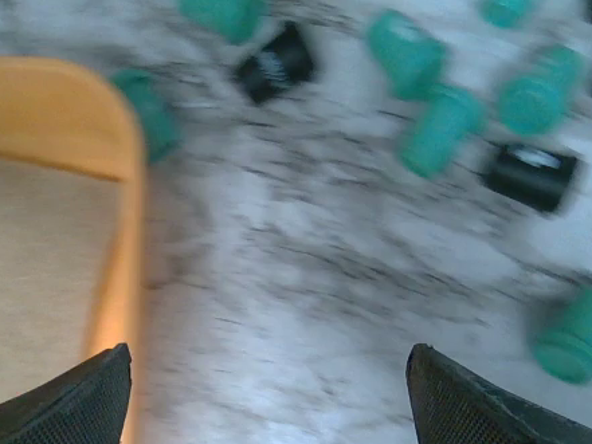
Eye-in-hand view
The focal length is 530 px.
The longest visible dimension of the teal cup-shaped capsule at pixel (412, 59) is 46 millimetres.
